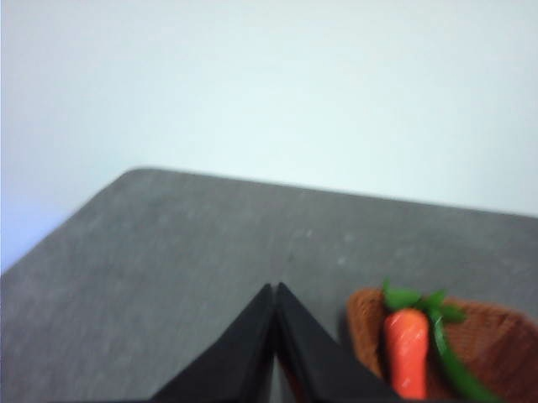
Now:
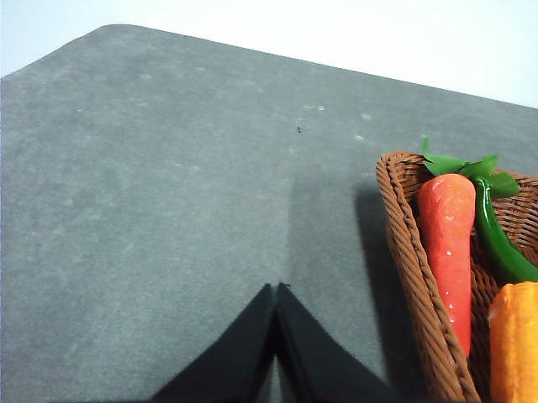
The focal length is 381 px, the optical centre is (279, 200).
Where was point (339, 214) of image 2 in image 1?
hidden
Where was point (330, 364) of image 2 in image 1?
on the gripper
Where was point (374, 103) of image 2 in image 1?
[355, 224]
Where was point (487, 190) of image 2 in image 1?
[439, 320]
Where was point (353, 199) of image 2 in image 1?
[336, 325]
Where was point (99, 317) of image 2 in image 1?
out of view
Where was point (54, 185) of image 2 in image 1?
[93, 334]
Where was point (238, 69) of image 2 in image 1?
[239, 201]
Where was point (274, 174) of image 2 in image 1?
hidden
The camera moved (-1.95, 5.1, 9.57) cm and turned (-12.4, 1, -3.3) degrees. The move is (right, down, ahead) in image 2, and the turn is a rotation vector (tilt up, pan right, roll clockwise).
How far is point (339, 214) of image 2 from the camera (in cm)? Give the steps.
Match in image 1: hidden, so can't triangulate
Estimated depth: about 34.9 cm
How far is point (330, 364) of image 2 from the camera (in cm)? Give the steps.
Match in image 1: it moves with the camera, so can't triangulate
Estimated depth: about 7.8 cm
